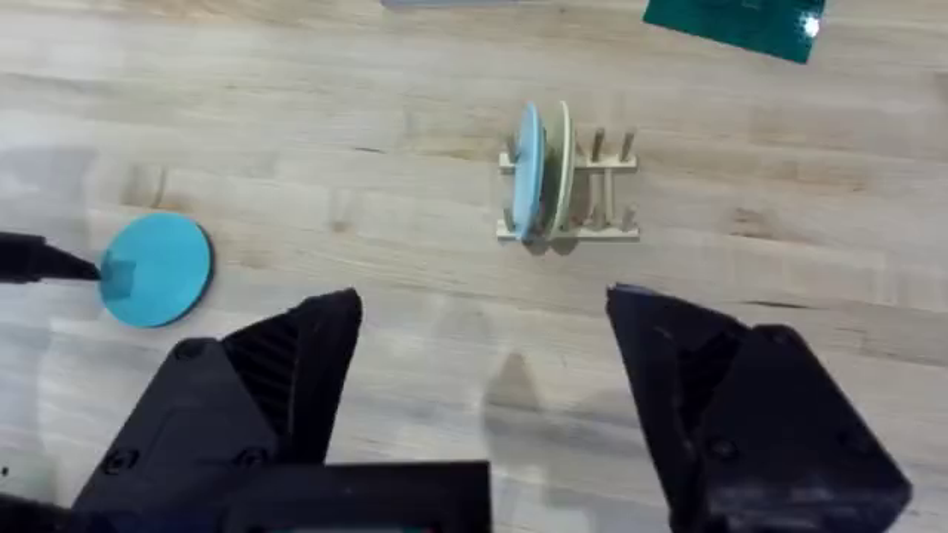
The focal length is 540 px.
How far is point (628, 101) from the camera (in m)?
0.53
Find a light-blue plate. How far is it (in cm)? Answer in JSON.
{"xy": [156, 261], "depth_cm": 53.6}
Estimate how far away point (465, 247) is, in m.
0.51
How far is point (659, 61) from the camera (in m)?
0.54
